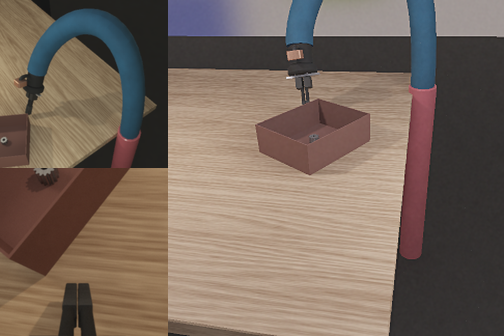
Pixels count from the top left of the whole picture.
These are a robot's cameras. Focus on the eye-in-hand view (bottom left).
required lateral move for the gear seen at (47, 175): left
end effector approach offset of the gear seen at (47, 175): 0.065 m
